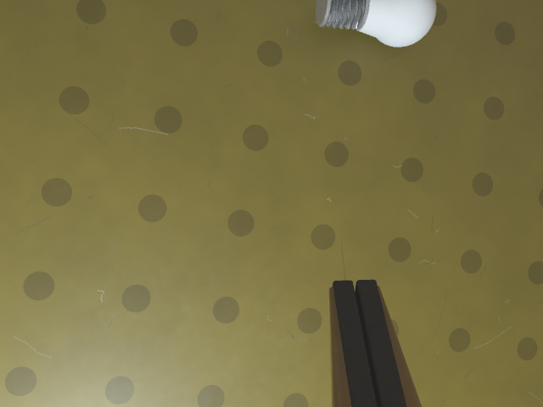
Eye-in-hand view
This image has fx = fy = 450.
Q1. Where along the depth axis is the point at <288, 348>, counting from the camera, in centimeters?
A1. Around 29.4cm

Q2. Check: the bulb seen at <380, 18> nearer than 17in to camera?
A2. Yes

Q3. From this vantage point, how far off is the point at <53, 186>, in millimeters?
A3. Around 265mm

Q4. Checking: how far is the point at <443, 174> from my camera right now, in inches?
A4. Around 12.5in

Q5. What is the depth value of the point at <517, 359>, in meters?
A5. Around 0.329m

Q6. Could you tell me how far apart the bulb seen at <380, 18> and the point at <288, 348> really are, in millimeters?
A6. Around 213mm

